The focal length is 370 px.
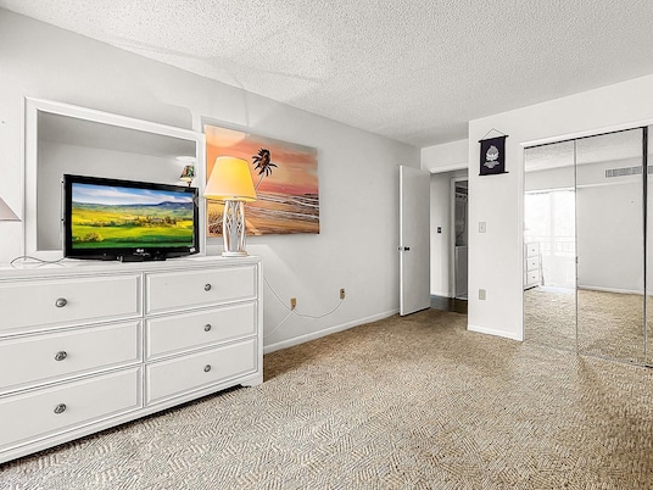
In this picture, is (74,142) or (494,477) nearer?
(494,477)

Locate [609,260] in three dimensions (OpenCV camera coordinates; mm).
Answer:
(2526, 132, 3256)

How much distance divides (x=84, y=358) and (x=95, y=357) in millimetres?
52

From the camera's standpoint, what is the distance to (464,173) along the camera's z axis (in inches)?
249

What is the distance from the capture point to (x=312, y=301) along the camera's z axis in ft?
12.9

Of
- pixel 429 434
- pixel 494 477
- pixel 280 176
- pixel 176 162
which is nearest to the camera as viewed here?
pixel 494 477

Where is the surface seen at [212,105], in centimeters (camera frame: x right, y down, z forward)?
(-96, -118, 307)

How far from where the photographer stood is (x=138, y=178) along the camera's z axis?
2590mm

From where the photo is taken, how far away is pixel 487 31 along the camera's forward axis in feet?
7.60

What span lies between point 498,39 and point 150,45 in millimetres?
2372

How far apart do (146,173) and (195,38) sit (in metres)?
0.98

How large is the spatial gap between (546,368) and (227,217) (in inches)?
114

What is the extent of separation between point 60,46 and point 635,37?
3.74 meters

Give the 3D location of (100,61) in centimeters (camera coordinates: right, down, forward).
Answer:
(-153, -124, 247)

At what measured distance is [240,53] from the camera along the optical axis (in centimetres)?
261

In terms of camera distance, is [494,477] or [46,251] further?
[46,251]

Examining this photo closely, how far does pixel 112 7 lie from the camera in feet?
6.87

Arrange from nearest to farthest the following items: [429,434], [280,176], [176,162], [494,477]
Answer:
1. [494,477]
2. [429,434]
3. [176,162]
4. [280,176]

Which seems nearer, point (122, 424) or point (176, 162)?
point (122, 424)

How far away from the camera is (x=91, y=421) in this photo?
2.06 meters

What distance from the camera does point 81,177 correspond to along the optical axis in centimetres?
230

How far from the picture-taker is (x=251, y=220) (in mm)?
3358

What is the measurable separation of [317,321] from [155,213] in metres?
2.07
